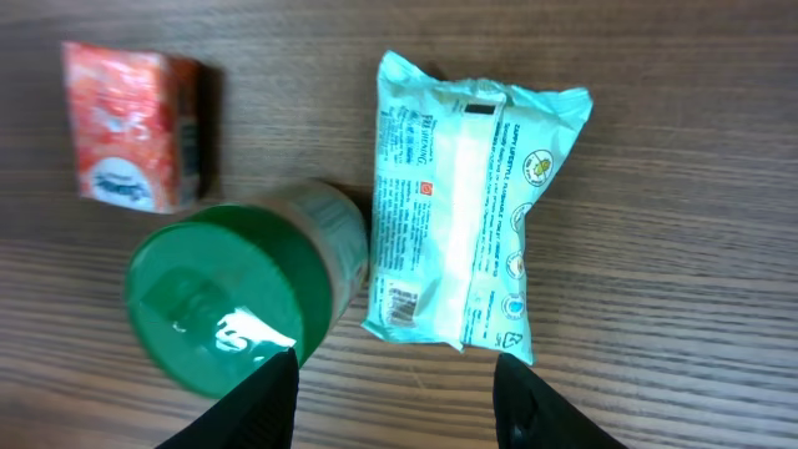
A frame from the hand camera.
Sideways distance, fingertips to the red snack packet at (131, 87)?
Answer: left by 118 millimetres
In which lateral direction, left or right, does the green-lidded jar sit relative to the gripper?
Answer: left
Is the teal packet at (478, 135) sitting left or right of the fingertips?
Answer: right
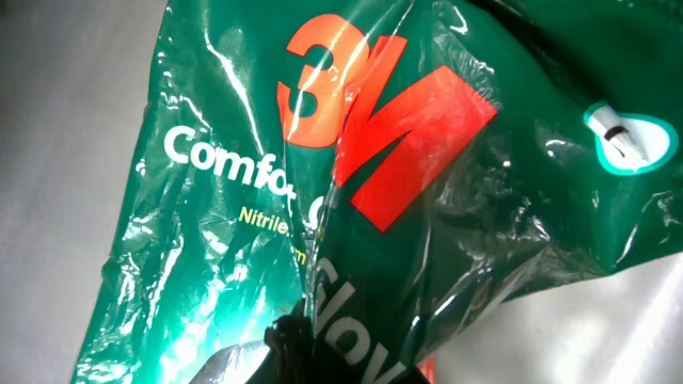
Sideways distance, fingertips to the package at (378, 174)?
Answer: right by 13 millimetres
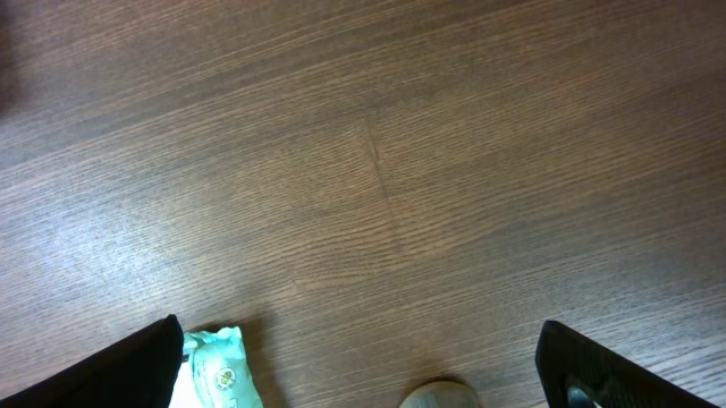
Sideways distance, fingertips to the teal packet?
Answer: left by 85 millimetres
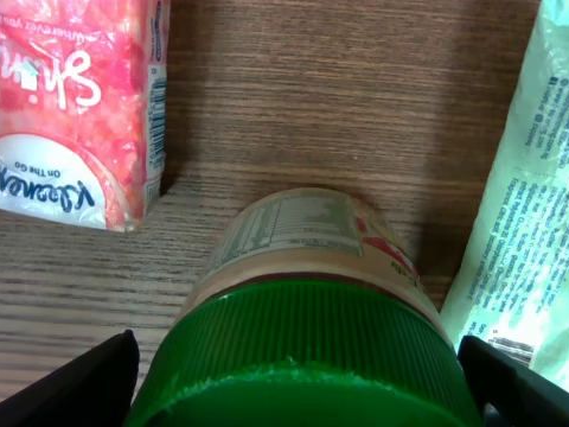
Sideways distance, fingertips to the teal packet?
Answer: right by 77 millimetres
